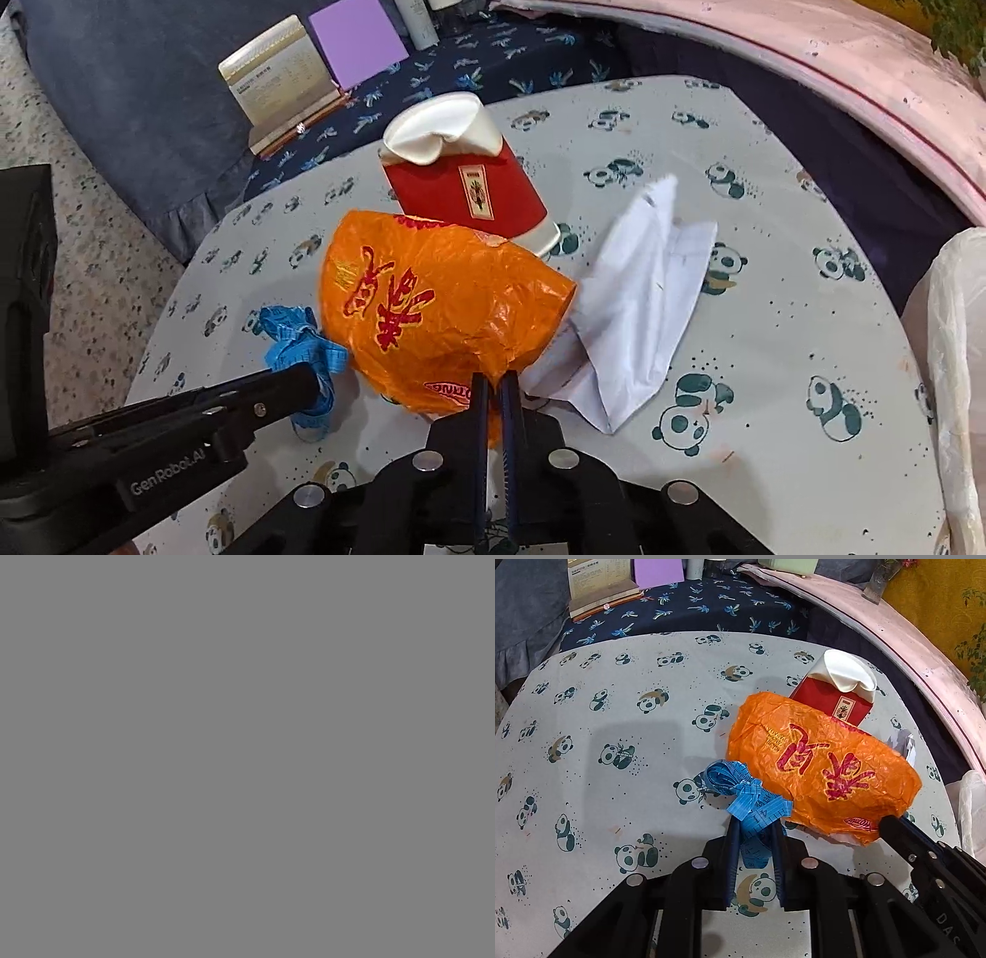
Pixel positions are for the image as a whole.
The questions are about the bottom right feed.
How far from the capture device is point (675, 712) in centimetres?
20.6

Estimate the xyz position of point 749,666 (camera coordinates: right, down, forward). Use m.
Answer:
(0.011, -0.115, 0.257)

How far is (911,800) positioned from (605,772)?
24.7 centimetres

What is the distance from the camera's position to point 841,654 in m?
0.147

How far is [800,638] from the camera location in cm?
65.0

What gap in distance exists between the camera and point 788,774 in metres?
0.137

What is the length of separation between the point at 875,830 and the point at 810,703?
0.113m

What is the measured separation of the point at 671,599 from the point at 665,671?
0.376m

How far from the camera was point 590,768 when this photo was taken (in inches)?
6.45

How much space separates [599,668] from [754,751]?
0.256 meters

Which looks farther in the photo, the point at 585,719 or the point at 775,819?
the point at 585,719

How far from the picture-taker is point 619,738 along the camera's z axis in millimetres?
183

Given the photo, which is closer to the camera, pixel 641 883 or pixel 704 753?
pixel 641 883

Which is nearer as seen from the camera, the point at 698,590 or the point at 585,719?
the point at 585,719

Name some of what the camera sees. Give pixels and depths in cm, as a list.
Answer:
- crumpled blue measuring tape (743, 797): 11.7 cm
- round table (613, 719): 19.3 cm

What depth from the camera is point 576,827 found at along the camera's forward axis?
0.135m

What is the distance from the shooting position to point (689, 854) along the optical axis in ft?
0.461

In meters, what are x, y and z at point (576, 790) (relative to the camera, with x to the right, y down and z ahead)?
(-0.146, 0.026, 0.151)
